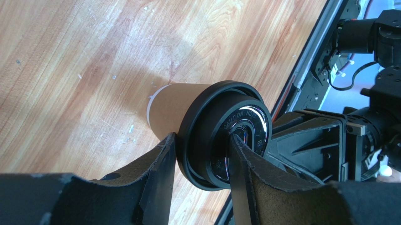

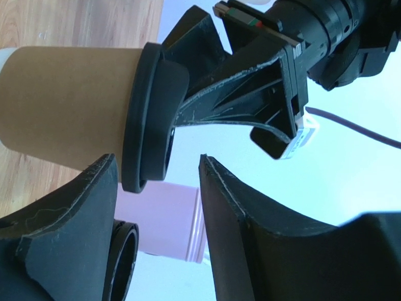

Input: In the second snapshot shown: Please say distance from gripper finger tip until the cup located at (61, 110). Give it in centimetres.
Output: Something like 6.3 centimetres.
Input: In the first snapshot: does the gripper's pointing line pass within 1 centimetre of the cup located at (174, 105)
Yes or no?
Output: no
